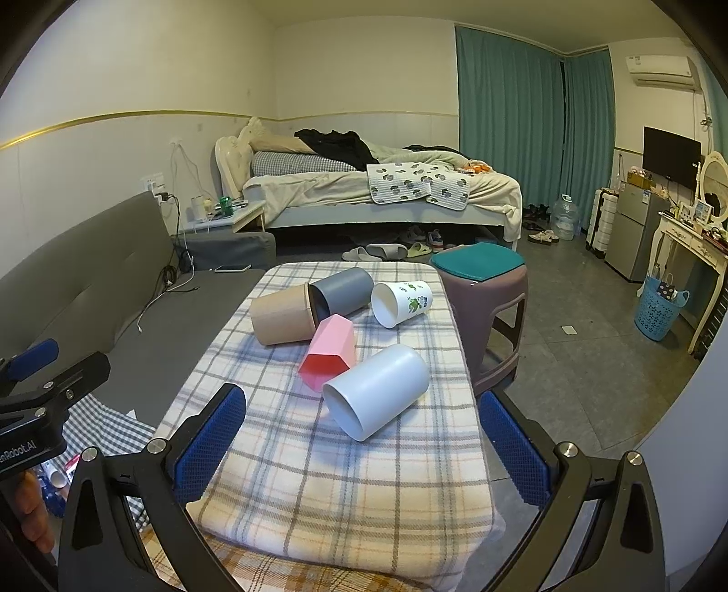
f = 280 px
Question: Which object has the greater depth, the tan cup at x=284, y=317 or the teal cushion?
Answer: The teal cushion.

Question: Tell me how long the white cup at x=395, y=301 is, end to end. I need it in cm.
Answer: Somewhere around 9.8 centimetres.

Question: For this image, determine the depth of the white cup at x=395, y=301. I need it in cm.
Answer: The depth is 40.7 centimetres.

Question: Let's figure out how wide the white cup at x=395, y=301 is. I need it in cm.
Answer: That'd be about 5.8 centimetres.

